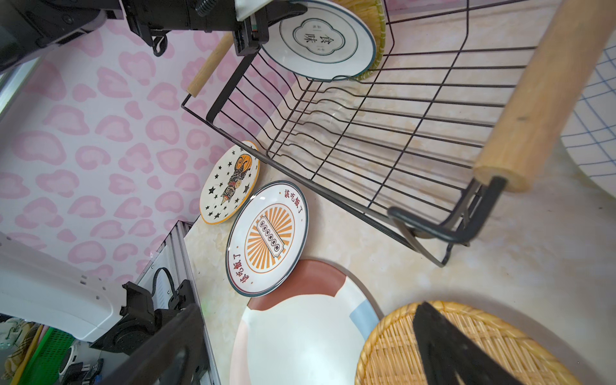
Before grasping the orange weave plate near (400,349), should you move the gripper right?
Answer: yes
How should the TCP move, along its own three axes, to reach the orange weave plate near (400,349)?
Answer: right 9.6 cm; down 14.2 cm; forward 6.5 cm
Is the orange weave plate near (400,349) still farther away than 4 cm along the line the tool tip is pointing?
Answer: yes
